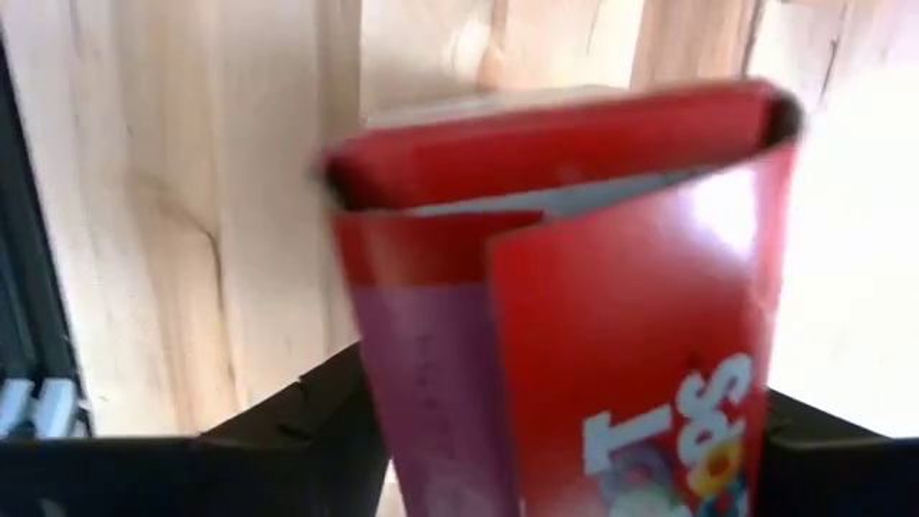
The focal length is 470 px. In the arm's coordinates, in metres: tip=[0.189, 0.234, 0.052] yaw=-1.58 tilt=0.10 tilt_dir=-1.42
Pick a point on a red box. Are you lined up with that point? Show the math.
Red box: at (566, 332)
Going straight down, the gripper lands at: (480, 254)
Error right in the image ~ -0.006 m (measured parallel to the ground, though from here the point appears right of the landing spot)
Error up in the image ~ 0.031 m (measured parallel to the ground, though from here the point appears below the landing spot)
Image right, in the arm's axes = (cos(yaw), sin(yaw)) = (cos(-1.58), sin(-1.58)) = (-0.009, -1.000)
Image up, in the arm's axes = (-sin(yaw), cos(yaw)) = (1.000, -0.009)
Move = error right * image right + error up * image up = -0.006 * (-0.009, -1.000) + 0.031 * (1.000, -0.009) = (0.031, 0.006) m
Goal = tip + move = (0.189, 0.234) + (0.031, 0.006) = (0.220, 0.240) m
Length of the move = sqrt(0.031**2 + 0.006**2) = 0.032 m
Lined up (within 0.02 m)? 0.032 >= 0.02, so no
